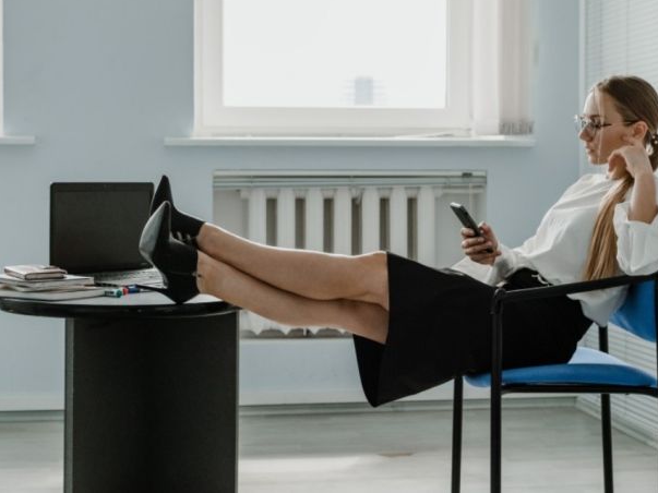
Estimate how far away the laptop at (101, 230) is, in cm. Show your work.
Opposite edges: (49, 213), (149, 213)
Real span ≈ 24.0 cm
Span in the image = 149 − 49 = 100 px
Focal length ≈ 1020 px
Distance from the camera = focal length × real span ÷ span in the image = 1020 × 24.0 ÷ 100 = 244.8 cm
